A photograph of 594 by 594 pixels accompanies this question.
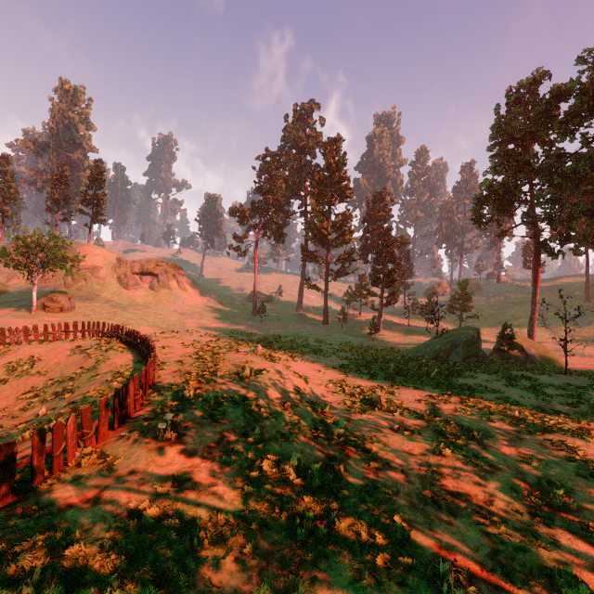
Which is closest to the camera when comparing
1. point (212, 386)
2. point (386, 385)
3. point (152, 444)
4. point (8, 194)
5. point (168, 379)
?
point (152, 444)

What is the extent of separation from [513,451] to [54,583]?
11973mm

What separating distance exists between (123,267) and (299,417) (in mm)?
53475

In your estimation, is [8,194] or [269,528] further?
[8,194]

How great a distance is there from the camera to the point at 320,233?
4775cm

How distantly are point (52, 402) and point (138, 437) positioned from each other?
915cm

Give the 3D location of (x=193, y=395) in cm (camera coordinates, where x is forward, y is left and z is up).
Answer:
(1085, 378, -361)

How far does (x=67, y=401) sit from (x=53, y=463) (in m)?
7.77

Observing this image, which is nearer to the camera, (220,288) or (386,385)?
(386,385)

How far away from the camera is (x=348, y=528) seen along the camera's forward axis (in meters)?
6.11

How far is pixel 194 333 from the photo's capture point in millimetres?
35656

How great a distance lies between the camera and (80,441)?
784cm

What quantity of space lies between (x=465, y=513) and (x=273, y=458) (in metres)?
4.73

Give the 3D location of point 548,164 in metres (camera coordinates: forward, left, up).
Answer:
(25.64, -21.75, 11.42)

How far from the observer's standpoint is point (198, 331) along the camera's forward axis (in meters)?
36.2

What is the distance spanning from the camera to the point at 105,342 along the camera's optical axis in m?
18.6

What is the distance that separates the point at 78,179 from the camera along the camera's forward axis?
75750 millimetres

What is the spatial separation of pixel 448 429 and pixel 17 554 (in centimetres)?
1196

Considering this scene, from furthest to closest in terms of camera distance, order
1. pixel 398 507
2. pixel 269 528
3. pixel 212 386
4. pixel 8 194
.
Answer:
pixel 8 194 > pixel 212 386 > pixel 398 507 > pixel 269 528

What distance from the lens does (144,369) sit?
1088 centimetres

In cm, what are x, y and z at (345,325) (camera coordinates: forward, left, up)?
(5097, -836, -486)

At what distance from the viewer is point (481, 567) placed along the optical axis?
5.43 metres

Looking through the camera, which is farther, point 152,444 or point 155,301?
point 155,301
